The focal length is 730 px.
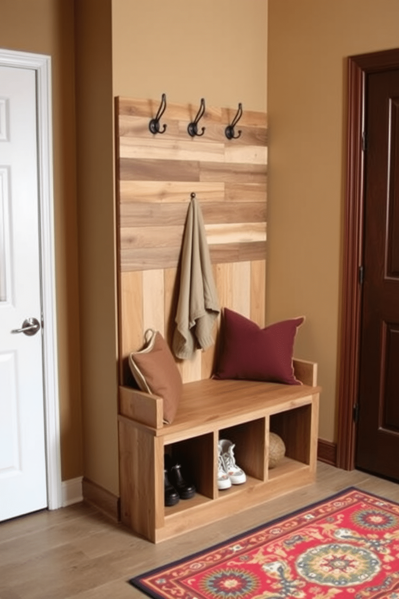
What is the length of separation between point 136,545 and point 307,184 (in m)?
2.03

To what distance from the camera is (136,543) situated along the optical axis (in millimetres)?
3115

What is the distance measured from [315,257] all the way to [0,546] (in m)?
2.11

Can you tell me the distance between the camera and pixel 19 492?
3.38m

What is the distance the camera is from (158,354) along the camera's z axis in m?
3.31

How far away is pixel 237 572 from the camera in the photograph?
283cm

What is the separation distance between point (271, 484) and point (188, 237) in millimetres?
1268

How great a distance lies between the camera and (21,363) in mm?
3330

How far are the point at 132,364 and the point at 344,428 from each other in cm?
132

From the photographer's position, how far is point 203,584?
275 centimetres

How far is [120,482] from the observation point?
131 inches

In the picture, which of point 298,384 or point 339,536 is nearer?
point 339,536

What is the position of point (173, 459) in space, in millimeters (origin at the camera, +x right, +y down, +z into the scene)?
(-125, 763, 3475)

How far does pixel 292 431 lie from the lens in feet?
12.5

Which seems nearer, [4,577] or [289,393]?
[4,577]

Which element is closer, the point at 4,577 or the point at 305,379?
the point at 4,577

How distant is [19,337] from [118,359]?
46cm

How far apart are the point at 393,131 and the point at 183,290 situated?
128 centimetres

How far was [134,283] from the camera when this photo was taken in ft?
11.0

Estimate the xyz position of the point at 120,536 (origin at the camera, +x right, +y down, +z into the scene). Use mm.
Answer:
(-345, 1032, 3182)

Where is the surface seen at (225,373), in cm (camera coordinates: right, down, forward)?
(14, 38, 376)
